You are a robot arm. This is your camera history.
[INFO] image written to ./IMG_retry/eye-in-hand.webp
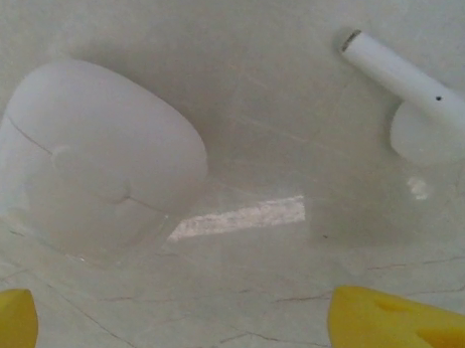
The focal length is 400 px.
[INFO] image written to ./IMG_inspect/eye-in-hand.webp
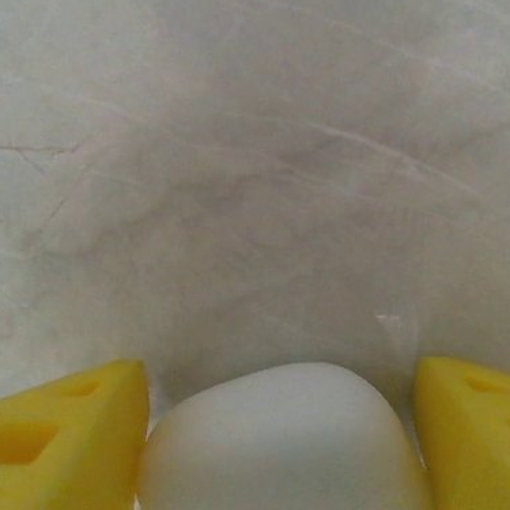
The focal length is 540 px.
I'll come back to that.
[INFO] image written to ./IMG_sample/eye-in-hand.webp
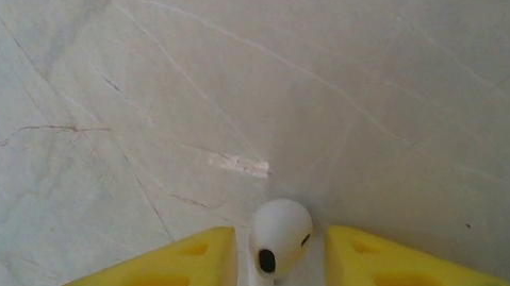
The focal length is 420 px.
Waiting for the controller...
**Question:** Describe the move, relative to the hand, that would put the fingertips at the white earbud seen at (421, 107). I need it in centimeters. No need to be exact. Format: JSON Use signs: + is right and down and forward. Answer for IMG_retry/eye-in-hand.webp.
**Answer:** {"right_cm": 5, "down_cm": -5, "forward_cm": 1}

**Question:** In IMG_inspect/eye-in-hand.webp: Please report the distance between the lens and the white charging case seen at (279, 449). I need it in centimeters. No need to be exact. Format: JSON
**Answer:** {"estimate_cm": 8}

